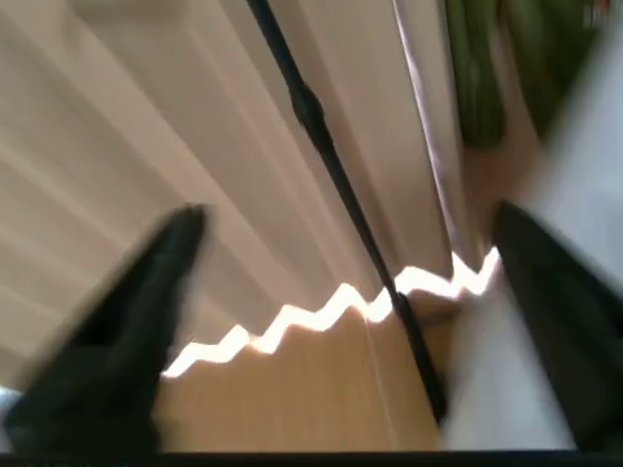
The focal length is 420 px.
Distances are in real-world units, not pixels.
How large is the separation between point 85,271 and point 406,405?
0.880m

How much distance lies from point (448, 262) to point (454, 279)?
92mm

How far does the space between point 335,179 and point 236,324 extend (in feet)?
2.582

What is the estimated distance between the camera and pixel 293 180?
88.2 cm

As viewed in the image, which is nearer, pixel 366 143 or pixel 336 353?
pixel 366 143

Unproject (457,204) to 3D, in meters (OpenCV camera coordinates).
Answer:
(0.329, -0.066, 0.960)

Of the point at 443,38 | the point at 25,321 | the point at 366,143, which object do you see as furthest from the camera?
the point at 25,321

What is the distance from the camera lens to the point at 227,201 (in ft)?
2.810

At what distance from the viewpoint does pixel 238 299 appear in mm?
1203

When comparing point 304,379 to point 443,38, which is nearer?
point 443,38

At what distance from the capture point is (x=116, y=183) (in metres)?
0.823

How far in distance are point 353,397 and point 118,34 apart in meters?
1.035

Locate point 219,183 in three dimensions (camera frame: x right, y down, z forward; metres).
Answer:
(-0.177, -0.097, 0.823)

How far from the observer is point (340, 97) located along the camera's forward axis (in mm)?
789

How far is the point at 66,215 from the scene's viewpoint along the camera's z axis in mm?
851

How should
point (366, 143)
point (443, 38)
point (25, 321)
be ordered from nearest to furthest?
point (443, 38), point (366, 143), point (25, 321)

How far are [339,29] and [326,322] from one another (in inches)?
35.95

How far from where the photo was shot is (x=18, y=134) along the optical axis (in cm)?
69.2

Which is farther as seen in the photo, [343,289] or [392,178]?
[343,289]

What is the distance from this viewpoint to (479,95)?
0.778 meters

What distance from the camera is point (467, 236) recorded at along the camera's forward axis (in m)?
1.057

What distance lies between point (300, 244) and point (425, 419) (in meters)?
0.562

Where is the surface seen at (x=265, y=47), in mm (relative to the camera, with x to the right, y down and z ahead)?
(-71, -287, 655)
